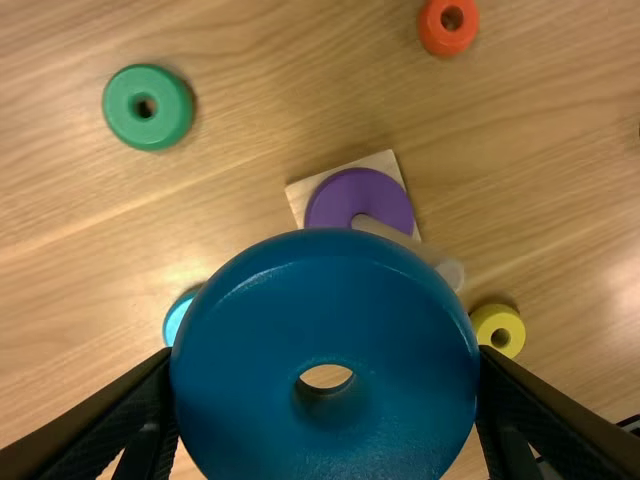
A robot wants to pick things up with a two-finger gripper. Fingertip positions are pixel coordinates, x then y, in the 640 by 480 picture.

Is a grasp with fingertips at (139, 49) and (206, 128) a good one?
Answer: No

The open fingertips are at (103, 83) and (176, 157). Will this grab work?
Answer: Yes

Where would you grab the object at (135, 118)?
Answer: [[128, 161], [177, 59]]

